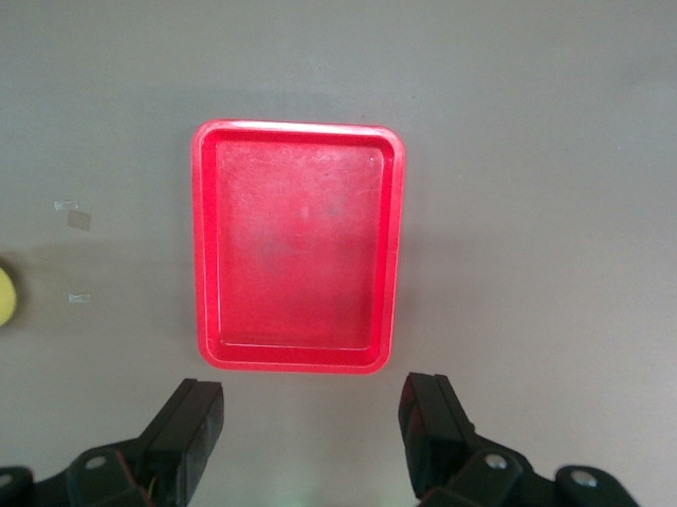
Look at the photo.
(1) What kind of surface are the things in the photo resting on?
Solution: They are on a smooth, plain grey surface.
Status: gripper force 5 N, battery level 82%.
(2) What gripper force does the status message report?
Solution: 5 N
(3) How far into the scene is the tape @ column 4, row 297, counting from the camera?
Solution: approx. 551 millimeters
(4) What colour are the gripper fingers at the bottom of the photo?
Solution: Black
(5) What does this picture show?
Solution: An empty red rectangular tray lies on a plain grey surface, with two black gripper fingers at the bottom and part of a yellow rounded object at the left edge.
